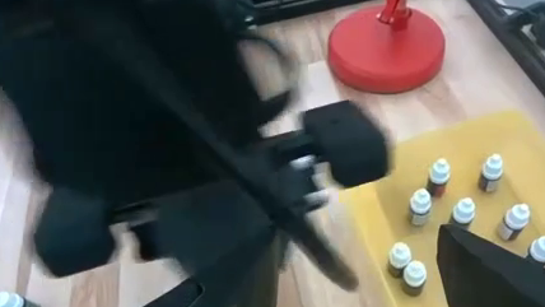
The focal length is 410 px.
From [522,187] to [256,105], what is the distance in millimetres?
369

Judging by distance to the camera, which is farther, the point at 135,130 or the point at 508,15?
the point at 508,15

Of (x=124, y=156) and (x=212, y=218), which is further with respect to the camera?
(x=212, y=218)

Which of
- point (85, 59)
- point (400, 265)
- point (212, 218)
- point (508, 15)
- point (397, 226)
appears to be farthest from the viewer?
point (508, 15)

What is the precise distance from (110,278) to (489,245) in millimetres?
393

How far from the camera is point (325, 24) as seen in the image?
0.59 m

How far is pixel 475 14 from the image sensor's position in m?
0.55

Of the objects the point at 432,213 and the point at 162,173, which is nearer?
the point at 162,173

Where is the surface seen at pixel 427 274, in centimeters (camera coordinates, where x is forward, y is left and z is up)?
(35.2, -13.8, -10.8)

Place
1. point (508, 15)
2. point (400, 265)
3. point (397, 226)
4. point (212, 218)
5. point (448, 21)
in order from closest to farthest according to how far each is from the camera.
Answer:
point (212, 218) < point (400, 265) < point (397, 226) < point (508, 15) < point (448, 21)

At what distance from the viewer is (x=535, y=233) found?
1.157ft

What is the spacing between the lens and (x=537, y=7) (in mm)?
478

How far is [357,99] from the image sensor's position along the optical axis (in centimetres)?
49.1

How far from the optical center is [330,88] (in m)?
0.51

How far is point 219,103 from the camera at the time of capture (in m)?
0.11

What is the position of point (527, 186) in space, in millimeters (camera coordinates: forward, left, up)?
(383, -253, -33)

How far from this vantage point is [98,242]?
0.20 meters

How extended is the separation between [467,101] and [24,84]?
1.513 feet

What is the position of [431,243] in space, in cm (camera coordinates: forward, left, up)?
(36.7, -14.7, -8.4)

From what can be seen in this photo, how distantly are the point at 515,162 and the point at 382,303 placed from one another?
0.21 meters

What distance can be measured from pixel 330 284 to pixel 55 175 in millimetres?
296

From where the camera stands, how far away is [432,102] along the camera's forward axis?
18.50 inches

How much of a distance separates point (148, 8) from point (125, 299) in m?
0.35
